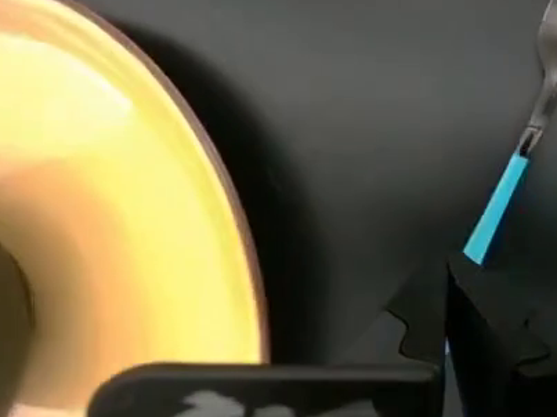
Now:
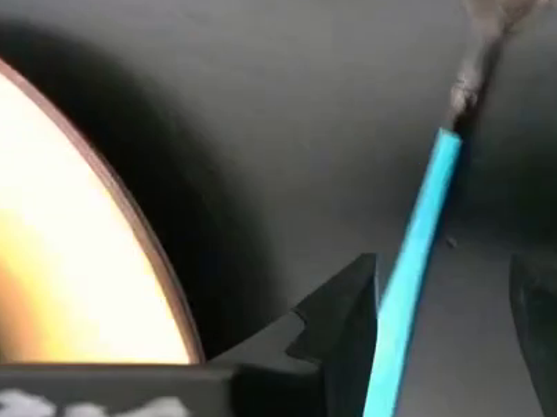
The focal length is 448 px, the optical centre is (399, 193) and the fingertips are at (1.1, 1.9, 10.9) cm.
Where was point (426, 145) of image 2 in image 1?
[492, 173]
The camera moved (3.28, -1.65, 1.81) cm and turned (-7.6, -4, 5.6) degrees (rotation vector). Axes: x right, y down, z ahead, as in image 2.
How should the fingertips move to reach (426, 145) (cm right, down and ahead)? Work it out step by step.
Same point in image 1: (492, 173)
Lens distortion: small
Without the rotation = (492, 173) rotated by (7.6, 4, -5.6) degrees = (522, 101)
Parallax in x = 522 - 426 = 96 px
Pixels from centre = 522 - 399 = 123 px
Depth = (focal length × move right - pixels from centre × move ahead) / parallax = (448 × 3.28 - 123 × 1.81) / 96 = (1469.44 - 222.63) / 96 = 1246.81 / 96 = 13.0 cm
Right of the camera = (x - centre x) × depth / focal length = (426 - 399) × 13.0 / 448 = 0.8 cm
Down from the camera = (y - centre y) × depth / focal length = (145 - 193) × 13.0 / 448 = -1.4 cm
From the fingertips = (right, down, depth) - fingertips = (0.8, -1.4, 13.0) - (1.1, 1.9, 10.9) = (-0.3, -3.3, 2.1) cm
Would closing now pinch that exact spot? no
